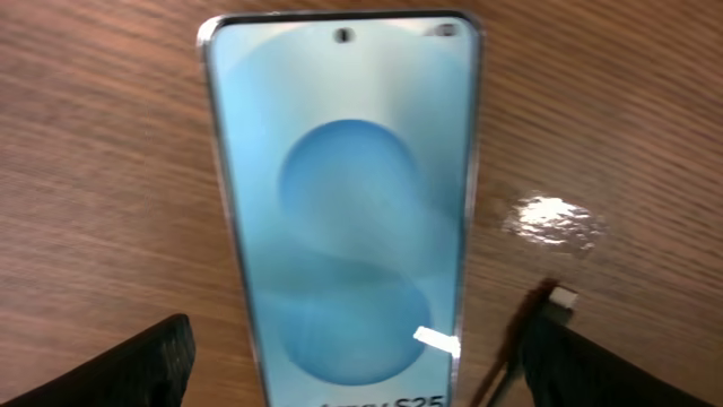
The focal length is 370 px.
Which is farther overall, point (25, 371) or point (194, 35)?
point (25, 371)

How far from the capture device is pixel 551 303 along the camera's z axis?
134mm

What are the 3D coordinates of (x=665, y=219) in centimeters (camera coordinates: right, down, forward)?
(11.1, 0.5, 13.1)

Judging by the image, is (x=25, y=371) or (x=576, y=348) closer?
(x=576, y=348)

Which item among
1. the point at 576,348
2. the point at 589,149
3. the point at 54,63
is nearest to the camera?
the point at 576,348

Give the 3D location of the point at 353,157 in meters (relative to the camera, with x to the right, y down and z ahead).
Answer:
(-0.003, -0.014, 0.110)

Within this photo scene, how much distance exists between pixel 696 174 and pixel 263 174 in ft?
0.483

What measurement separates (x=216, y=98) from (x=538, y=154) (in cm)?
10.0

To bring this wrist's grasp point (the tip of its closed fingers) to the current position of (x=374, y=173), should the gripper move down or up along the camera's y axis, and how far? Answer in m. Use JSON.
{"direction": "up", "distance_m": 0.043}

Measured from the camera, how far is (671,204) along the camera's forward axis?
0.424 ft

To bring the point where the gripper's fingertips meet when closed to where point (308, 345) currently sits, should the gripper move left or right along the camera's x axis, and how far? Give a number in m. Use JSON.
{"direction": "left", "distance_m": 0.018}

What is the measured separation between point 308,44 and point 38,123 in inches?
3.08

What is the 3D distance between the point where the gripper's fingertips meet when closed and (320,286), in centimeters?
3.3

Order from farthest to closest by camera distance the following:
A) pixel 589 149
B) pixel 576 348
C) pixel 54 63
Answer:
1. pixel 589 149
2. pixel 54 63
3. pixel 576 348

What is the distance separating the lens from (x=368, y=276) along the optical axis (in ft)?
0.410

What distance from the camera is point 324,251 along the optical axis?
0.394 ft

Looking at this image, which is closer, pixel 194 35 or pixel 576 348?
pixel 576 348

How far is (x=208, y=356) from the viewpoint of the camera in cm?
13.2

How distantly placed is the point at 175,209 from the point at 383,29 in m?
0.081

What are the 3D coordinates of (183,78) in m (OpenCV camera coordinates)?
(-0.049, -0.035, 0.100)

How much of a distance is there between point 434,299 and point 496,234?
0.032 m

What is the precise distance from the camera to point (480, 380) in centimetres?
14.9

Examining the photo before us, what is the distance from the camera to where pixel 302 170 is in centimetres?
11.0

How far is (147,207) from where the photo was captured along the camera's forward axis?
0.111 m

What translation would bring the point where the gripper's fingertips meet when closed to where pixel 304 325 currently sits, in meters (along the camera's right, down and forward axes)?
(-0.019, 0.009, 0.034)

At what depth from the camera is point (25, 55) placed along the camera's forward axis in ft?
0.310
